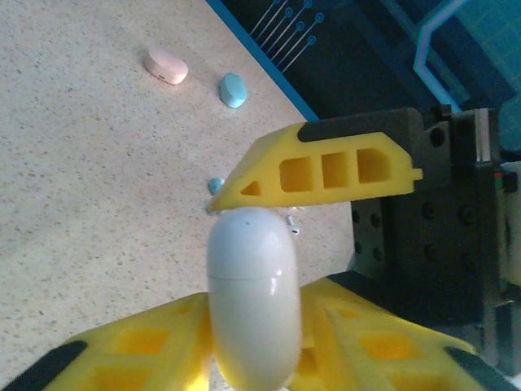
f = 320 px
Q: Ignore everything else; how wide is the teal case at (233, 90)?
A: 50 mm
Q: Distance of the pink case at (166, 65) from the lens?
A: 437 mm
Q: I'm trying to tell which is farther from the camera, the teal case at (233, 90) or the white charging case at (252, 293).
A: the teal case
